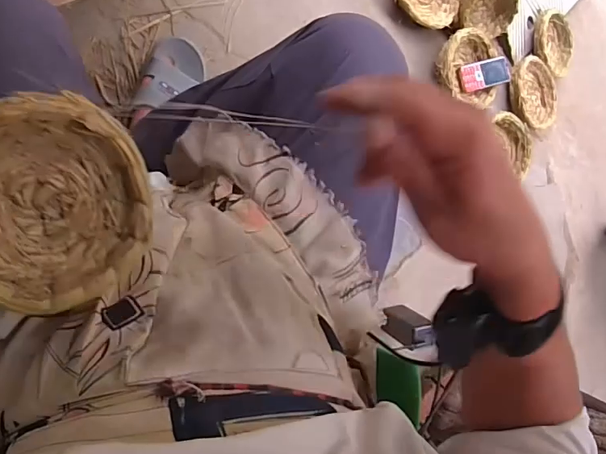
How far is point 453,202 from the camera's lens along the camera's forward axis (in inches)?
10.37

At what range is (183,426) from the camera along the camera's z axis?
280mm

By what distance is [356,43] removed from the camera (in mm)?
476

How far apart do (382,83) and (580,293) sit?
144.0cm

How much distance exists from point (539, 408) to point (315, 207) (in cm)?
28.7

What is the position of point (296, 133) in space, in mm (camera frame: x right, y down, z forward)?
(-5, -91, 481)

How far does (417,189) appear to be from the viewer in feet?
0.870

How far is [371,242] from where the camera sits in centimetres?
51.0

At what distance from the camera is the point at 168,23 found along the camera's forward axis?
812 millimetres

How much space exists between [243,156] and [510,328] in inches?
12.48

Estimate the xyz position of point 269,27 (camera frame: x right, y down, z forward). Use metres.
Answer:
(-0.052, -0.382, 0.905)

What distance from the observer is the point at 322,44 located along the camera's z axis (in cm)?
47.7

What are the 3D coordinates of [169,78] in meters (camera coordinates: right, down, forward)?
(-0.215, -0.246, 0.769)

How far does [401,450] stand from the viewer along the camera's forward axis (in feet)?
0.991

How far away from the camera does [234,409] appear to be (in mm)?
298
